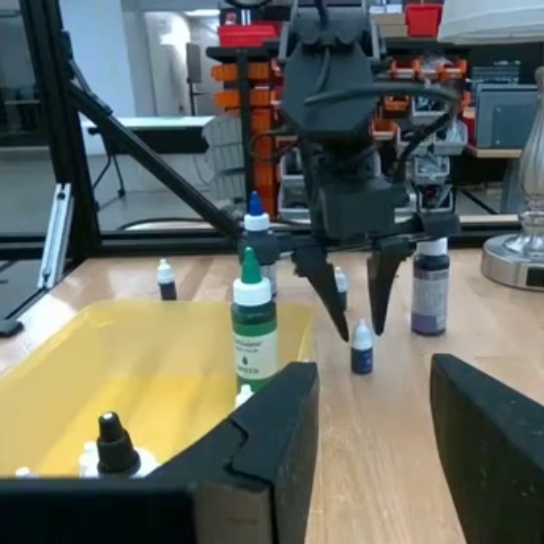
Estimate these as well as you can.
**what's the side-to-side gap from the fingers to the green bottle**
left 62 millimetres

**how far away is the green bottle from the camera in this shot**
365 millimetres

